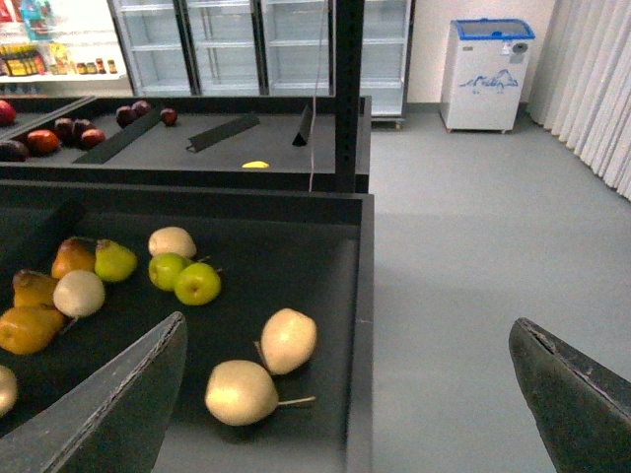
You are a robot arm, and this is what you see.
Depth of the point at (137, 394) from the viewer? No need to be exact. Answer in a sentence.
Answer: Relative to the camera, the point at (137, 394) sits at a depth of 8 cm.
What's the depth to the point at (572, 448)? No need to be exact. Answer in a sentence.
Answer: The picture puts the point at (572, 448) at a depth of 8 cm.
Can you tell how far the point at (539, 378) is from the camera? No need to be exact. Answer in a sentence.
Answer: From the viewpoint of this photo, the point at (539, 378) is 9 cm away.
How far is the point at (350, 128) from me, looking through this camera? No need to be exact. Tell me briefly.
Answer: The depth of the point at (350, 128) is 86 cm.
Do you think the point at (300, 367) or the point at (95, 424) is closer to the camera? Answer in a sentence.
Answer: When the point at (300, 367) and the point at (95, 424) are compared by distance to the camera, the closer is the point at (95, 424).
How far is the point at (531, 323) from me, looking through this camera? No need to be exact. Answer in a sentence.
Answer: The camera is separated from the point at (531, 323) by 9 cm.
